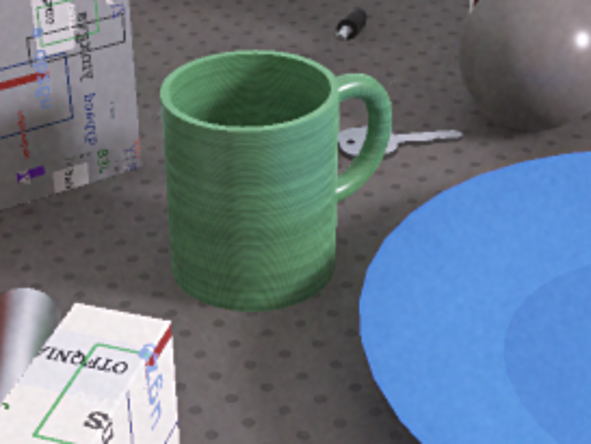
depth from camera for the surface at <297, 124>
Tell me briefly.
I'd estimate 0.443 metres.
depth from camera for the mug @ <260, 178>
Tell me briefly.
I'd estimate 0.450 metres.
depth from camera for the surface at <92, 68>
Tell me briefly.
I'd estimate 0.535 metres.
depth from camera for the surface at <267, 170>
Tell me briefly.
I'd estimate 0.448 metres.
depth from camera for the surface at <321, 94>
Tell me briefly.
I'd estimate 0.484 metres.
depth from camera for the surface at <206, 228>
Tell me briefly.
I'd estimate 0.466 metres.
How far does the camera sit from the surface at <107, 94>? Tell me briefly.
I'd estimate 0.546 metres.
How far is the surface at <87, 92> from where the picture was taken? Tell me briefly.
Depth: 0.540 metres.
